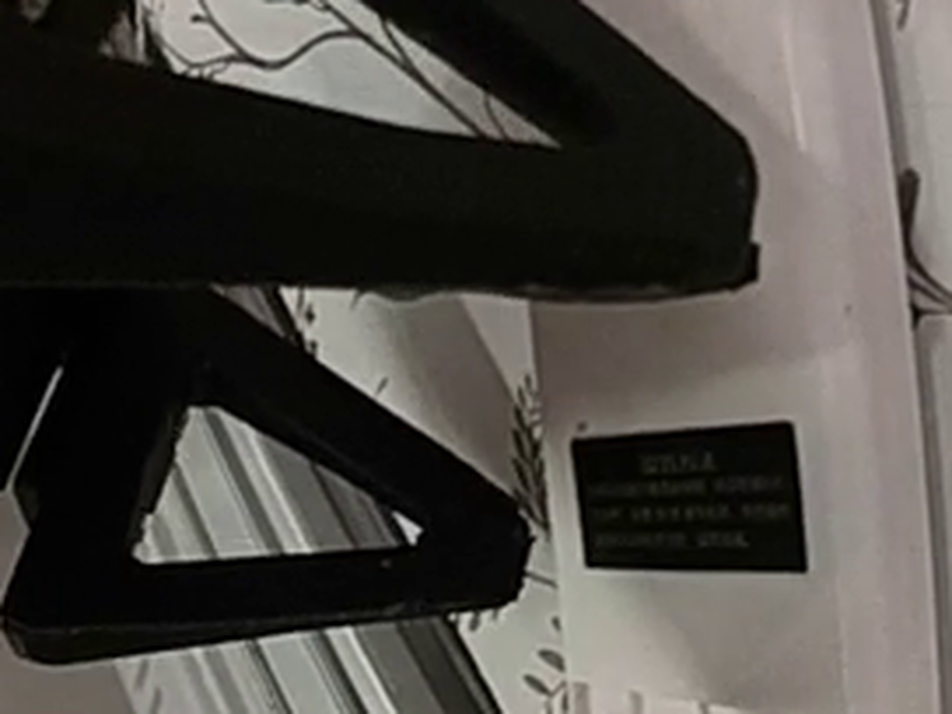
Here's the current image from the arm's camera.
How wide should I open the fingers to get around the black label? 1.6 centimetres
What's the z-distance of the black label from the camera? 13.9 centimetres
